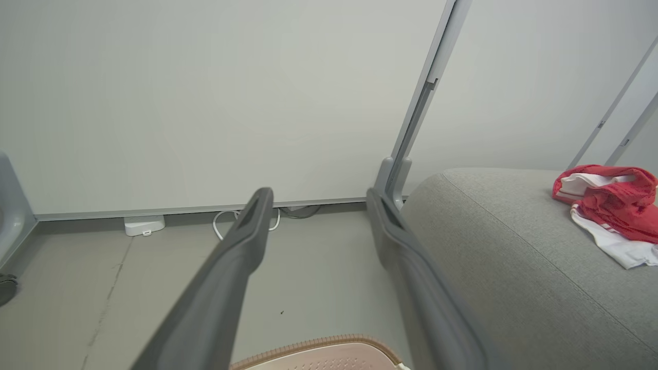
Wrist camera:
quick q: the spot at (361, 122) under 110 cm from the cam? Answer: Yes
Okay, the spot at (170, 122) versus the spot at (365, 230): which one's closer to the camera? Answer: The spot at (170, 122)
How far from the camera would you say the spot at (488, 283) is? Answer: 40.2 cm
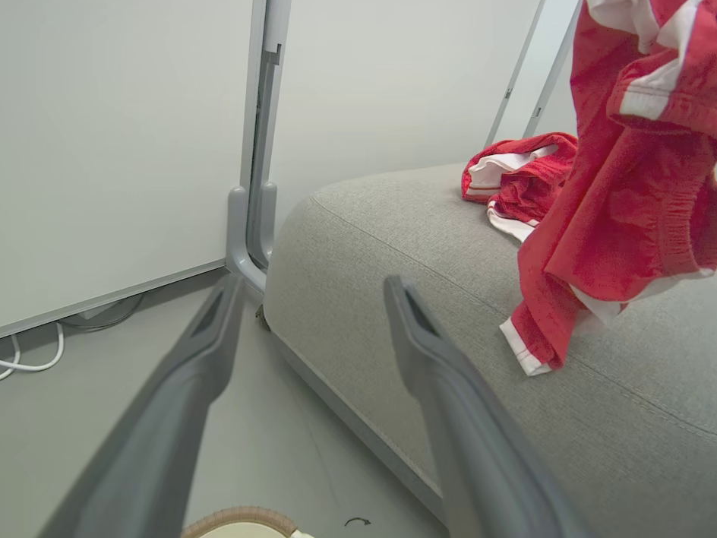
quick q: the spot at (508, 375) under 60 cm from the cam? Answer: Yes
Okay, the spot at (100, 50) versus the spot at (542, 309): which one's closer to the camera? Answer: The spot at (542, 309)
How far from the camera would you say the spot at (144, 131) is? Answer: 52.1 cm
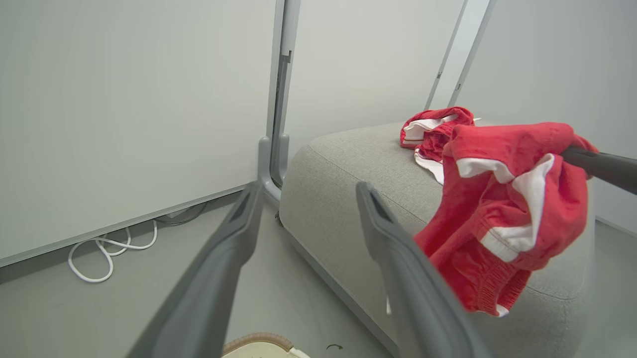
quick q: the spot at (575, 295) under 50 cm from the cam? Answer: Yes
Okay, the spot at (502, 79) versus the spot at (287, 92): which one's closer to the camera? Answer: The spot at (287, 92)
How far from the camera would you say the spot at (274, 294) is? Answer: 57.2 cm
